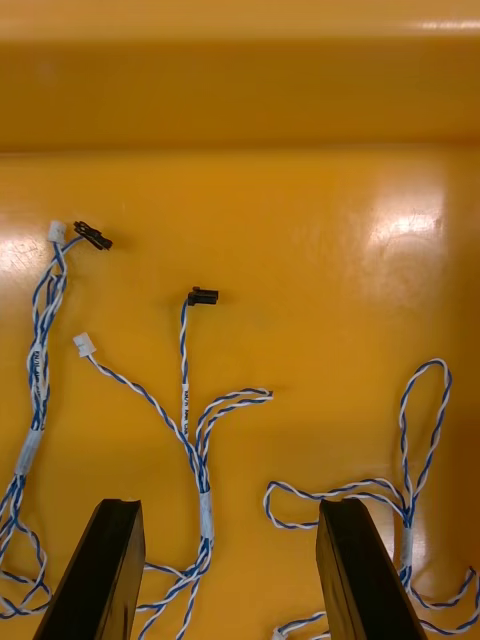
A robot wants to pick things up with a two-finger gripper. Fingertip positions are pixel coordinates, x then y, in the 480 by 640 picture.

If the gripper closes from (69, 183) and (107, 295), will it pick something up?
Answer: No

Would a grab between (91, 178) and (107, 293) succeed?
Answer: No

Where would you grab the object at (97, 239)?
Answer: [[24, 204], [172, 270]]

